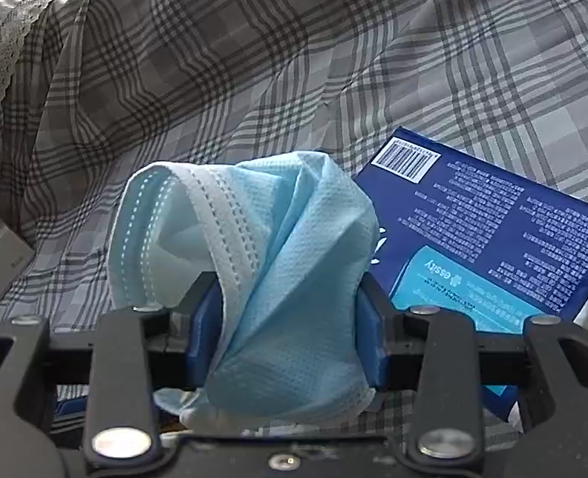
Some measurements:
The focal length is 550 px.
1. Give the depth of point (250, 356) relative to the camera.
About 4.8 inches from the camera.
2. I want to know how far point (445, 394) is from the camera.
Approximately 2.8 inches.
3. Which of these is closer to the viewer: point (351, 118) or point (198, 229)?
That's point (198, 229).
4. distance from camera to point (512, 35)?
That's 14.9 inches.
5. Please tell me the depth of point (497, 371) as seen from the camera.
3.5 inches or so.
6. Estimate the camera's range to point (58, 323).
About 20.1 inches from the camera.
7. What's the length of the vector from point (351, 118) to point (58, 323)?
Roughly 13.5 inches.
